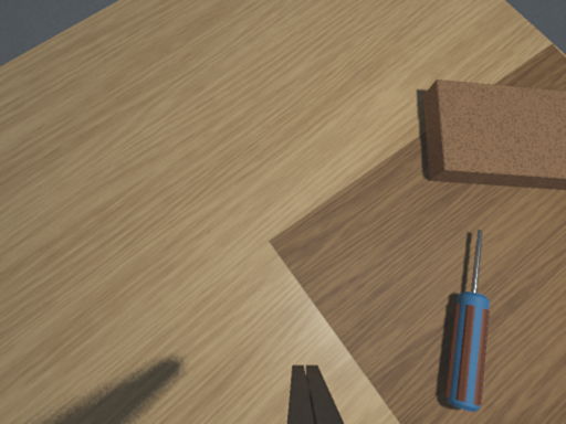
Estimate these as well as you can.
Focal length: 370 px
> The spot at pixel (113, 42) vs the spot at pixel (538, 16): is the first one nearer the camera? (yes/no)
Yes
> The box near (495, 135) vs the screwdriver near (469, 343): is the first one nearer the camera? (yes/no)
No
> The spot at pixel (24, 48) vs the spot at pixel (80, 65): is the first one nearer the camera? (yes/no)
No
